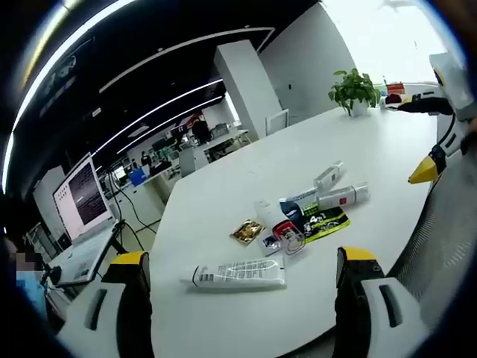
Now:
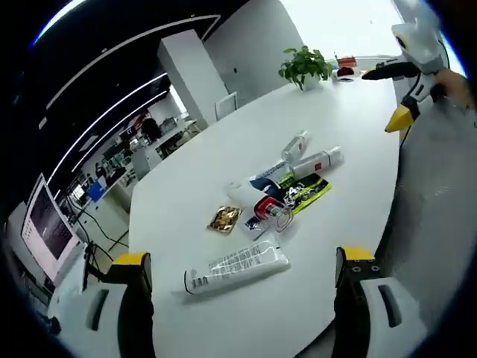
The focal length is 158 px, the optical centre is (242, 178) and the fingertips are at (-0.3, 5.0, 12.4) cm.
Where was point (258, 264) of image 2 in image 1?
[259, 278]
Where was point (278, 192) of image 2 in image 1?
[300, 218]
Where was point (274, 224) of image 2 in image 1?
[285, 247]
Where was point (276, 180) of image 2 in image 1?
[302, 206]
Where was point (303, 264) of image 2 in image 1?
[301, 287]
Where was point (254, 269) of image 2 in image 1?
[255, 281]
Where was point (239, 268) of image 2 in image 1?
[242, 276]
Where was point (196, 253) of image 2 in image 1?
[213, 254]
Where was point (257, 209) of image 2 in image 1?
[275, 229]
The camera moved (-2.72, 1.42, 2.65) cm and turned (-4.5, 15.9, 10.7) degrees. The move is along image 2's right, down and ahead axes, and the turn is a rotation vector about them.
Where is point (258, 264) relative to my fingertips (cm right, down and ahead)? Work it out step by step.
Same point in image 1: (259, 278)
Lens distortion: too large to triangulate
Estimated depth ≈ 19.0 cm
Right of the camera ≈ 2.2 cm
Down from the camera ≈ 11.6 cm
Offset = (right, down, depth) - fingertips = (2.2, 11.6, 19.0) - (-0.3, 5.0, 12.4) = (2.5, 6.6, 6.6) cm
Between the fingers? no
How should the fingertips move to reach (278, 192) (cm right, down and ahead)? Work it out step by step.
Same point in image 1: (300, 218)
Lens distortion: too large to triangulate
Estimated depth ≈ 30.0 cm
Right of the camera ≈ 7.0 cm
Down from the camera ≈ 2.6 cm
Offset = (right, down, depth) - fingertips = (7.0, 2.6, 30.0) - (-0.3, 5.0, 12.4) = (7.3, -2.4, 17.6) cm
Between the fingers? no
